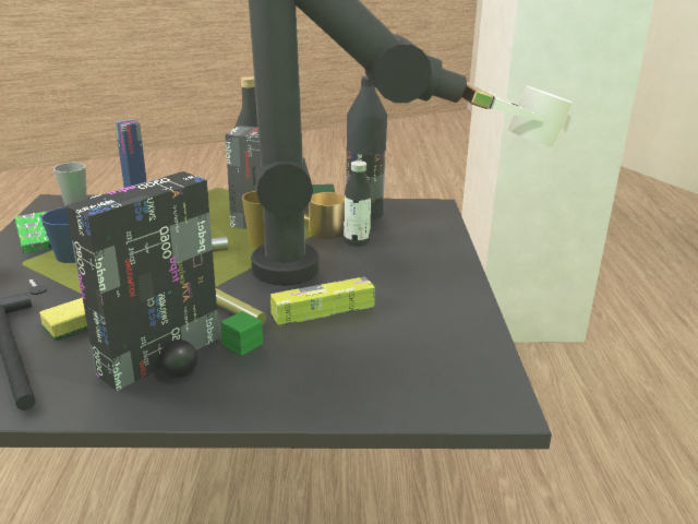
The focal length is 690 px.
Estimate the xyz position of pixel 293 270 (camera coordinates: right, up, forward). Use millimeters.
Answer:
(-102, -15, 1273)

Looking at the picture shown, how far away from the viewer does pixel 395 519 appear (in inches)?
66.50

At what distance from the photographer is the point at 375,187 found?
1537 millimetres

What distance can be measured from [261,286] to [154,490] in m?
0.791

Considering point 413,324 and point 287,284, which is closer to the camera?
point 413,324

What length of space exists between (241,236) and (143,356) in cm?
50.9

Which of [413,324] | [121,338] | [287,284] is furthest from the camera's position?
[287,284]

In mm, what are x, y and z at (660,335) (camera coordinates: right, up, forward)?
(1109, -262, 2457)

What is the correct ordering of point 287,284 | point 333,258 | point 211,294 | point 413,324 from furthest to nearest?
1. point 333,258
2. point 287,284
3. point 413,324
4. point 211,294

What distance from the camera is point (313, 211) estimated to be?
1458 millimetres

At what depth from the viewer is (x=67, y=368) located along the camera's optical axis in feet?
3.421

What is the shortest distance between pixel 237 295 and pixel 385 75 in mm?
466

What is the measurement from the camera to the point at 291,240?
1.275 meters

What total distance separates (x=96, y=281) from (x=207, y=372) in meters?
0.223

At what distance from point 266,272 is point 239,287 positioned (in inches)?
2.27

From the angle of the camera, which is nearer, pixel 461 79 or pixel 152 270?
pixel 152 270

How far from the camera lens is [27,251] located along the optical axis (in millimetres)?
1390

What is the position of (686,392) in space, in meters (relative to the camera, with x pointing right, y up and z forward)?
(1.059, -0.409, 2.164)

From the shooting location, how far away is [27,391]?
95.3 centimetres

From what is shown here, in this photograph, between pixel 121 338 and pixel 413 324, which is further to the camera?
pixel 413 324

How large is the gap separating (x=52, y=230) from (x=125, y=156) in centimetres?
30.1

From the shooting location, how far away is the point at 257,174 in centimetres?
122.7

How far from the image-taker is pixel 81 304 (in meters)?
1.153
